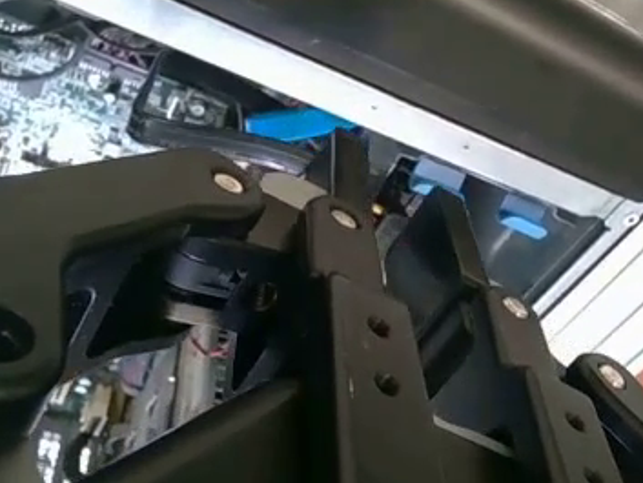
Check: the surface at (x=401, y=66) nearer than 0.09 m to camera?
Options: No | Yes
Answer: No
Is the surface at (x=387, y=400) located more distant from the camera compared to the surface at (x=195, y=299)?
Options: No | Yes
Answer: No
which of the surface at (x=188, y=201) and the surface at (x=536, y=210) does the camera see from farther away
Options: the surface at (x=536, y=210) | the surface at (x=188, y=201)
Answer: the surface at (x=536, y=210)
Camera distance of the surface at (x=195, y=239)?
Options: 0.03 m | 0.11 m | 0.20 m | 0.06 m
Answer: 0.11 m
What's the distance to the surface at (x=270, y=217) from the camera position?
Options: 0.08 m | 0.19 m | 0.12 m | 0.28 m
Answer: 0.12 m
